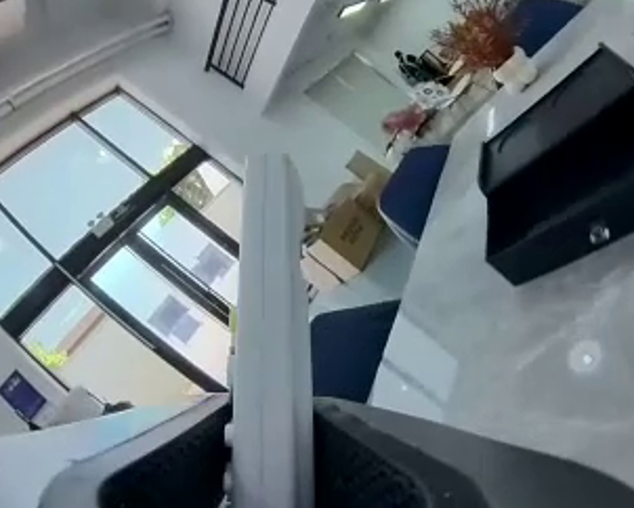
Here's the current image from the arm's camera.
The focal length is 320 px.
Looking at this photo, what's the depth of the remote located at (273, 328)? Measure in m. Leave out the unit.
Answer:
0.09
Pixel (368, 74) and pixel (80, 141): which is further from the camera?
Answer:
pixel (368, 74)
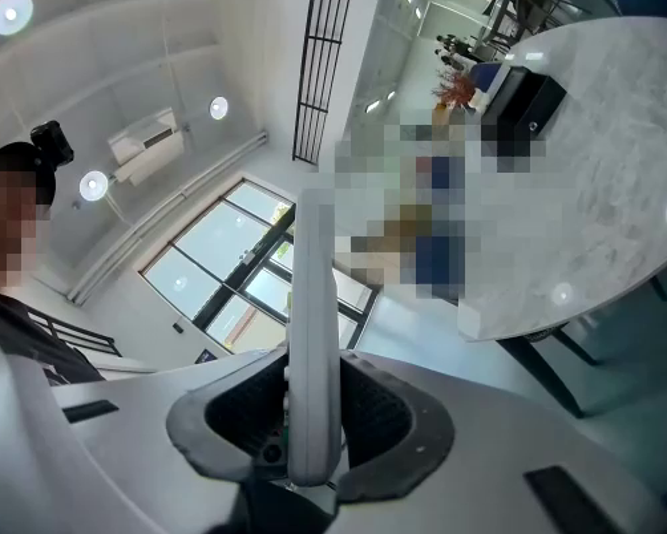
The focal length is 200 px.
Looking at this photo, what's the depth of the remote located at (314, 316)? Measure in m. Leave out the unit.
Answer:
0.10
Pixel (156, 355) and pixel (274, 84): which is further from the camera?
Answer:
pixel (274, 84)
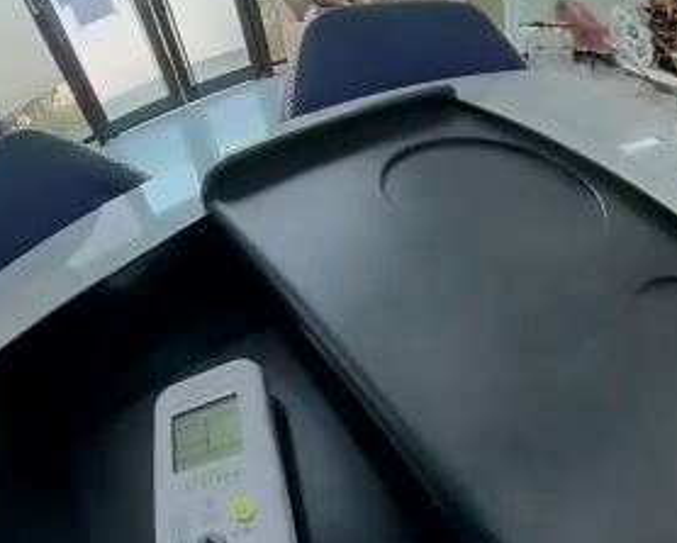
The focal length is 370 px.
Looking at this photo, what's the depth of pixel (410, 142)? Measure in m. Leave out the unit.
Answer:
0.18
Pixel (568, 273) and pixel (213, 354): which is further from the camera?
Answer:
pixel (213, 354)
